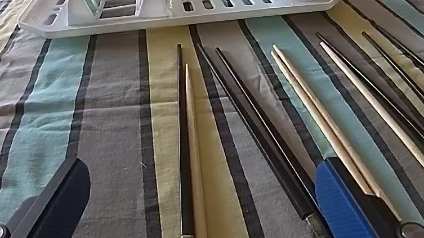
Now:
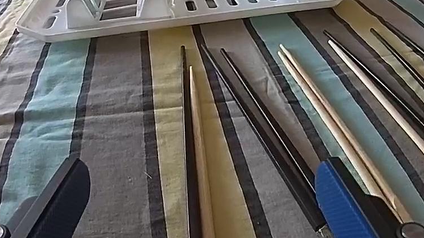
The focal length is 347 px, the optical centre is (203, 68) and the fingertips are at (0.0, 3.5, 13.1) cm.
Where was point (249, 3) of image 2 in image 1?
[244, 5]
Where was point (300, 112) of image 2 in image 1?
[290, 109]
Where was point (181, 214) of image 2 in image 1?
[174, 201]
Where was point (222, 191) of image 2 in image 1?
[213, 181]
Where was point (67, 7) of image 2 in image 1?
[67, 5]
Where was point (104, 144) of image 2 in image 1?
[101, 136]
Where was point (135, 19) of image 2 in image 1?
[134, 18]
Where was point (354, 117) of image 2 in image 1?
[343, 115]
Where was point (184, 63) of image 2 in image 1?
[180, 60]
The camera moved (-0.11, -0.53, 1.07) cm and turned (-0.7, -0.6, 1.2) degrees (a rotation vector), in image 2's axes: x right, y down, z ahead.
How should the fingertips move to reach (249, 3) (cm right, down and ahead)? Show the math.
In image 1: (244, 5)
Lens distortion: small
Without the rotation = (244, 5) rotated by (0.7, 0.6, -1.2) degrees = (246, 0)
Disparity in x = 246 - 249 = -3 px, too small to triangulate
Depth by eye ≈ 37.0 cm
Right of the camera ≈ 4.9 cm
Down from the camera ≈ -7.1 cm
Offset = (right, down, depth) - fingertips = (4.9, -7.1, 37.0) - (0.0, 3.5, 13.1) = (4.9, -10.6, 23.9) cm
Between the fingers? no
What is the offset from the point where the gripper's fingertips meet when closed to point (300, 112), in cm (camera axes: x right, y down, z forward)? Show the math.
In image 1: (290, 109)
Lens distortion: small
Without the rotation = (290, 109) rotated by (0.7, 0.6, -1.2) degrees = (295, 103)
Disparity in y = 103 - 112 = -9 px, too small to triangulate
Depth by eye ≈ 23.6 cm
Right of the camera ≈ 6.8 cm
Down from the camera ≈ 3.1 cm
Offset = (right, down, depth) - fingertips = (6.8, 3.1, 23.6) - (0.0, 3.5, 13.1) = (6.8, -0.4, 10.5) cm
Between the fingers? no
